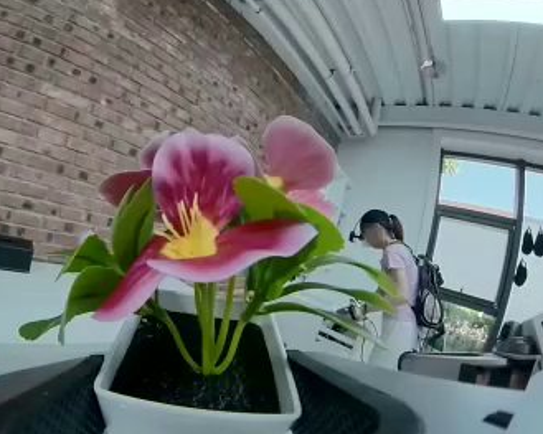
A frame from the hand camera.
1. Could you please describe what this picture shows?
A potted plant with pink and yellow blooms stands in the foreground of a bright room, while a person wearing a cap and a backpack stands in the background near a large window.
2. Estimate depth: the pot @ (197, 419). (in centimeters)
6.6
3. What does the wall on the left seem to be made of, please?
Brick
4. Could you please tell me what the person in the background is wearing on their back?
A backpack
